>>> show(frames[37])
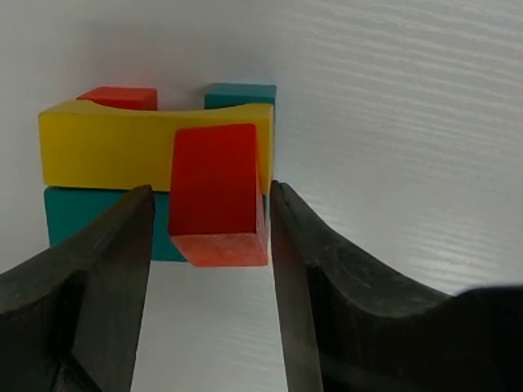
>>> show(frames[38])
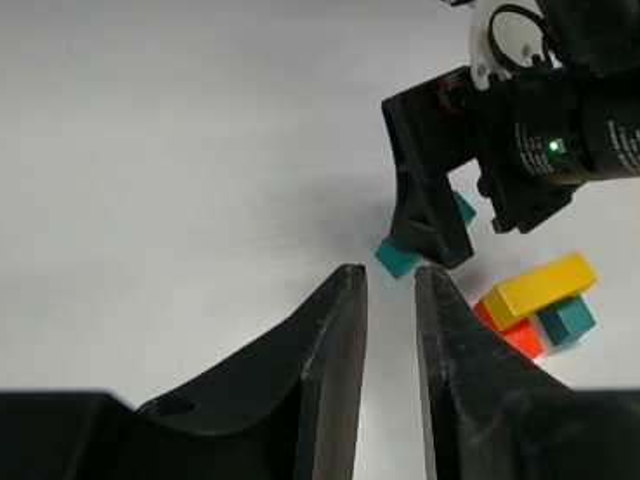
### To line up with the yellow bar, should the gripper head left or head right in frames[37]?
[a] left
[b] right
a

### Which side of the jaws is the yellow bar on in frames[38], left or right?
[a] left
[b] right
b

